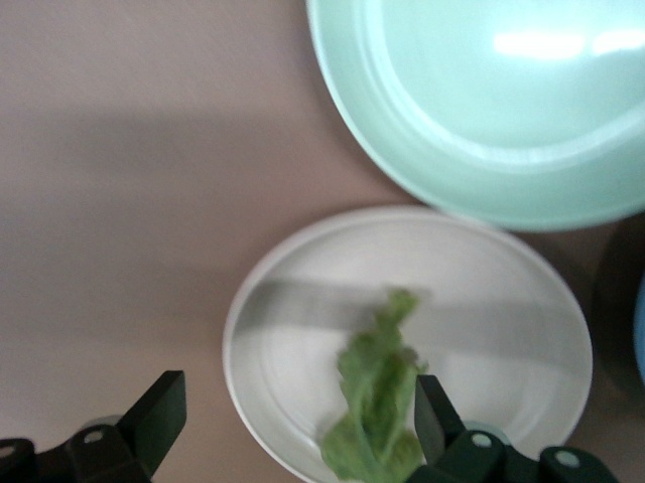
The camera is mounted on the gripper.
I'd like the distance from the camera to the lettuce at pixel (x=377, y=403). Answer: around 20.9 centimetres
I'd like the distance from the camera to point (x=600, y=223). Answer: around 19.8 centimetres
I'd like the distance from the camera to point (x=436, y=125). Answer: around 18.3 centimetres
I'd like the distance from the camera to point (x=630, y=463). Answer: around 24.6 centimetres
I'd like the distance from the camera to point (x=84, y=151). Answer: around 21.9 centimetres
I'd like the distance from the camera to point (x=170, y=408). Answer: around 13.8 centimetres
